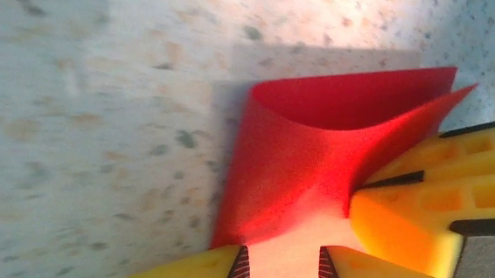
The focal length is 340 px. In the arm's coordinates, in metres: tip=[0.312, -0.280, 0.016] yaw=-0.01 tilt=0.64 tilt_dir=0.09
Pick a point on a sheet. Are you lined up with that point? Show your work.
Sheet: pixel (314, 145)
Where the gripper would land if lowered straight down: (269, 247)
Offset right in the picture: about 0.011 m
Offset up in the picture: about 0.032 m
Picture right, in the arm's axes = (cos(yaw), sin(yaw)) = (cos(-0.01), sin(-0.01)) = (1.000, -0.010)
Picture up, in the arm's axes = (-sin(yaw), cos(yaw)) = (0.010, 1.000)
Move = offset right * picture right + offset up * picture up = 0.011 * (1.000, -0.010) + 0.032 * (0.010, 1.000) = (0.011, 0.032) m
Target = tip + move = (0.312, -0.280) + (0.011, 0.032) = (0.323, -0.248) m
Distance to move = sqrt(0.011^2 + 0.032^2) = 0.034 m
Lined up (within 0.02 m)? 0.034 >= 0.02, so no
